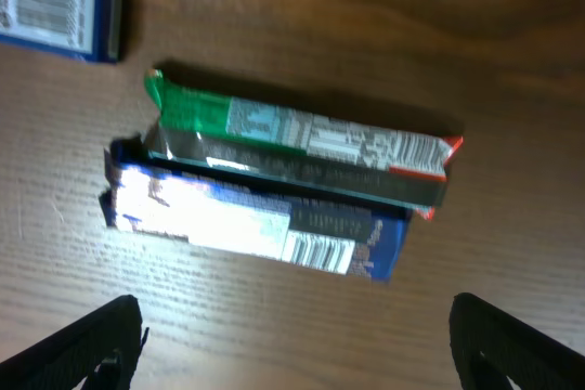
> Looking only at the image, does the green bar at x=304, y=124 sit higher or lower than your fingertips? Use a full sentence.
In the image, the green bar at x=304, y=124 appears higher than the fingertips.
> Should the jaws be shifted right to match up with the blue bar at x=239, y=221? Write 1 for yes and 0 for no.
0
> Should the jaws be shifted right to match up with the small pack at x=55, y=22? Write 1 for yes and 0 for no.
0
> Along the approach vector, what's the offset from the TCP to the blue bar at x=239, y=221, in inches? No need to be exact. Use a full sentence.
The fingertips would draw even with the blue bar at x=239, y=221 after a forward move of 2 in.
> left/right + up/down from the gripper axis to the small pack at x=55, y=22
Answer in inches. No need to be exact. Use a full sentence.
In the gripper's own frame, pointing the fingers straight at the small pack at x=55, y=22 calls for a shift of 3 in to the left and 3 in up.
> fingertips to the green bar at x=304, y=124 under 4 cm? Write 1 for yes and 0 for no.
0
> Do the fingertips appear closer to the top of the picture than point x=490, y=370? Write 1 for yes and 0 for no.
1.
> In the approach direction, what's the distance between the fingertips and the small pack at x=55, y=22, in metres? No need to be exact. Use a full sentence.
Ignoring sideways offset, the small pack at x=55, y=22 is ahead of the fingertips along the gripper's axis by 0.06 m.
